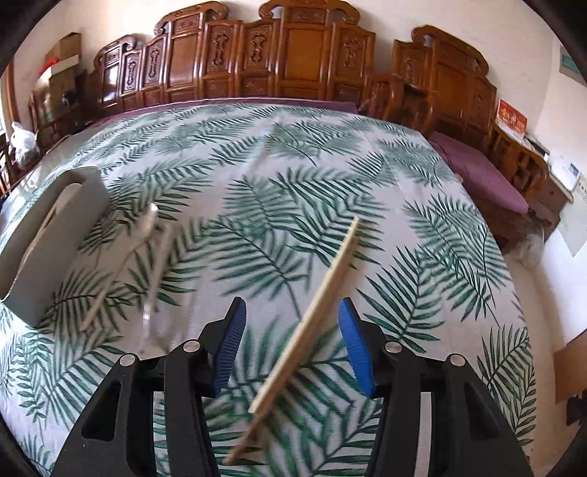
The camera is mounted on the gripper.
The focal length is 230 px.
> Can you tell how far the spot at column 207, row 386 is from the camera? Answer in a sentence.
The camera sees the spot at column 207, row 386 at a depth of 6.3 cm.
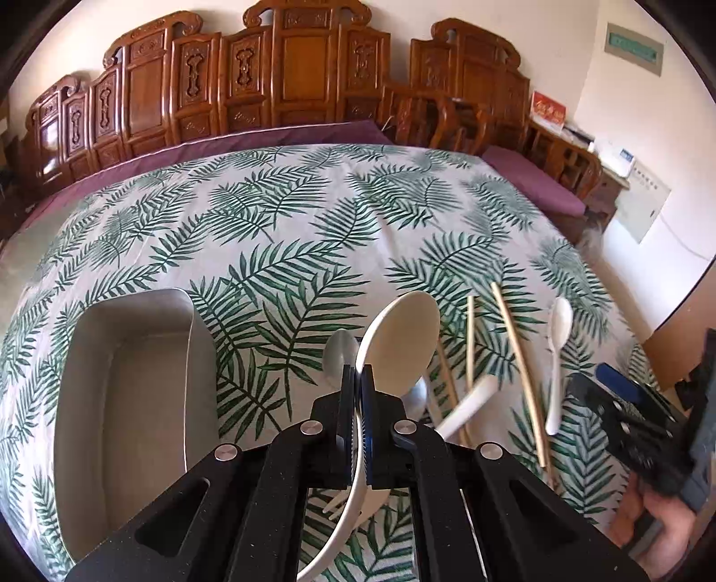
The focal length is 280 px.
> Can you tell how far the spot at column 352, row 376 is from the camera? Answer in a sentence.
The camera sees the spot at column 352, row 376 at a depth of 11.2 cm.
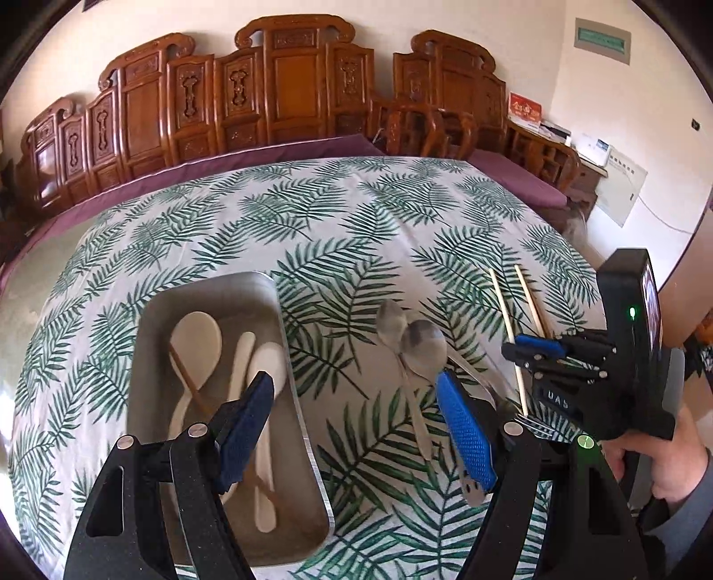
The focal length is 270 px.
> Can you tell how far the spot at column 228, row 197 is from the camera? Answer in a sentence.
The camera sees the spot at column 228, row 197 at a depth of 41.6 cm.
